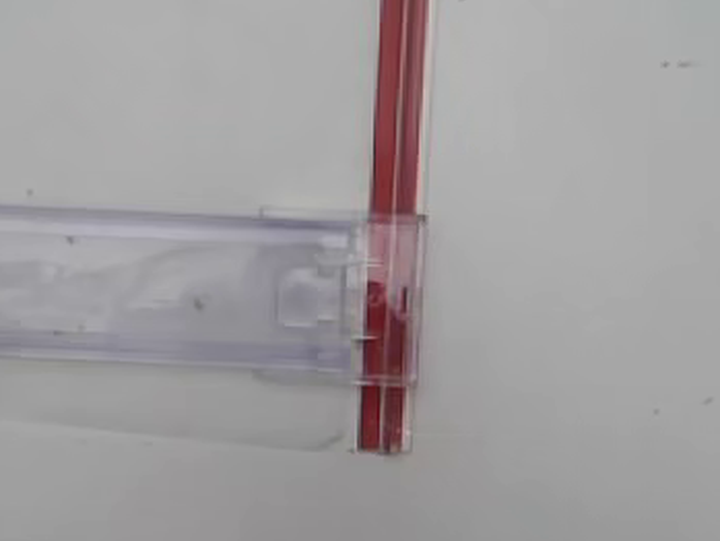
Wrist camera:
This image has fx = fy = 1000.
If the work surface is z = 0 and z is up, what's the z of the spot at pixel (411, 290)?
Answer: Approx. 0.0 cm.
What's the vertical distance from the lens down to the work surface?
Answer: Approx. 22.7 cm.
